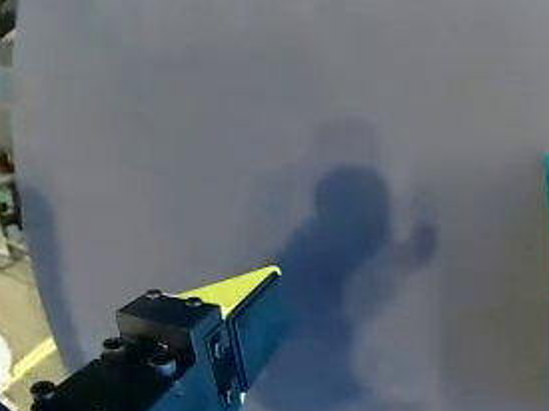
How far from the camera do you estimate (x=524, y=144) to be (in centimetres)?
36.9

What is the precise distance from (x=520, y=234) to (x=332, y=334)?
8.92 inches

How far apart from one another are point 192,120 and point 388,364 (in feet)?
1.073

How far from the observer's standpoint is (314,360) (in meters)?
0.445

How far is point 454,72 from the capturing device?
0.372 meters

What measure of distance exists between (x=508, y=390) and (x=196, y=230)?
0.394 metres

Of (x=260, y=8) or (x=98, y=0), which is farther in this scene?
(x=98, y=0)

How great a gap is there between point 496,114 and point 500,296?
197 millimetres

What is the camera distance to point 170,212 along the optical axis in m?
0.448

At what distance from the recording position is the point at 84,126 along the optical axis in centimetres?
45.7

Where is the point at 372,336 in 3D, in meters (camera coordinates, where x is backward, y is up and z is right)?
(-0.428, -0.141, 0.094)

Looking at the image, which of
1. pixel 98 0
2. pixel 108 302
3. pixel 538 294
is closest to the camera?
pixel 538 294

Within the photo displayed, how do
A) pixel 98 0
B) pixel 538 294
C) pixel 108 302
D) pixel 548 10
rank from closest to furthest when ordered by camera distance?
1. pixel 548 10
2. pixel 538 294
3. pixel 98 0
4. pixel 108 302

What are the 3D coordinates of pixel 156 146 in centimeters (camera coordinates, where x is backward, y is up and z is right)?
(-44.1, 5.6, -13.0)

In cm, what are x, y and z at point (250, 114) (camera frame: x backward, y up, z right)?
(-41.7, 8.8, -2.6)

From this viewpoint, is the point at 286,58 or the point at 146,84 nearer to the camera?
the point at 286,58

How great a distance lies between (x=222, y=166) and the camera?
1.411ft

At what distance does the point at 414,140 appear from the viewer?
15.36 inches

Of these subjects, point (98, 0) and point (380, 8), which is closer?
point (380, 8)

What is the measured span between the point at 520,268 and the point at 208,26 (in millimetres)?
418

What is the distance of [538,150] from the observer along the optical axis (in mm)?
367

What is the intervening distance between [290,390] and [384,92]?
344 mm

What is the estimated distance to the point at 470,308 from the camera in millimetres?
405
